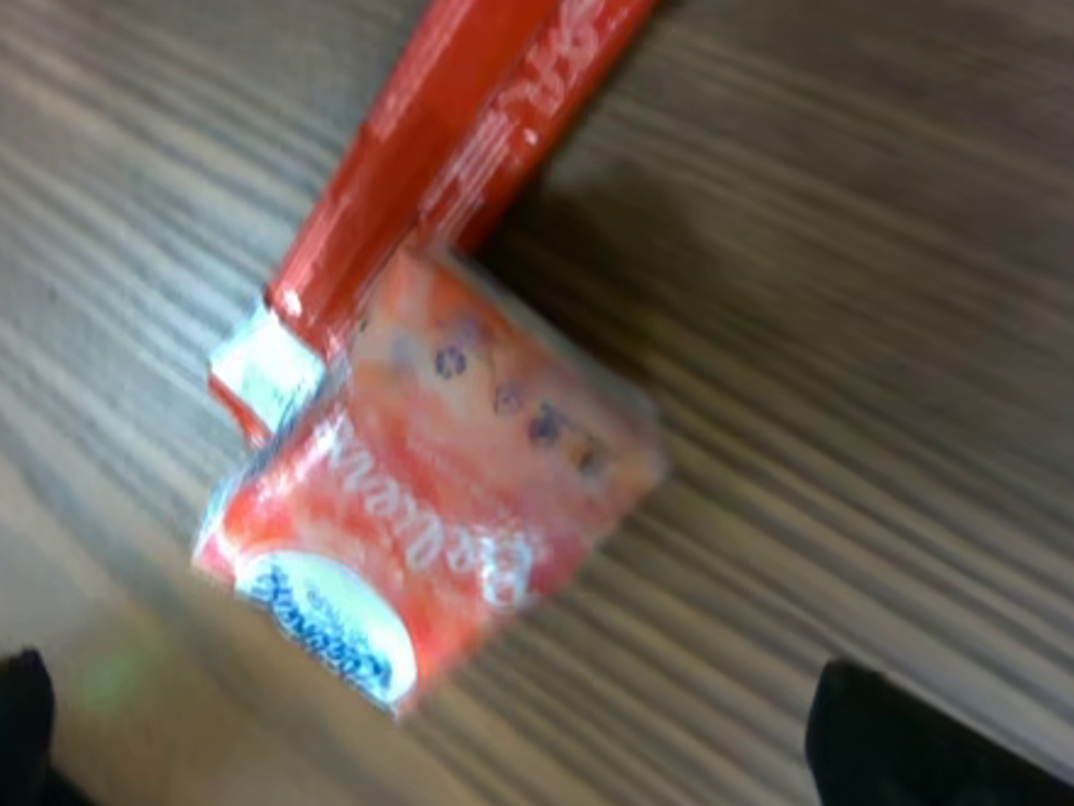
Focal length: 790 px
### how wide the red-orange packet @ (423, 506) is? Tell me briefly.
I'd estimate 4.8 centimeters.

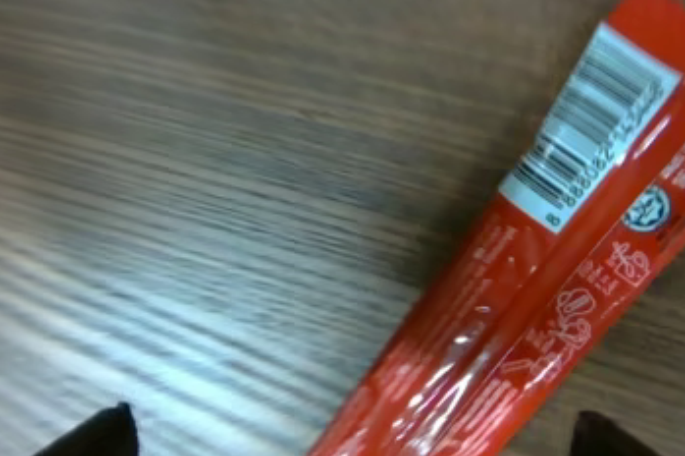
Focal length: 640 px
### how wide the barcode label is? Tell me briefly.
I'd estimate 1.5 centimeters.

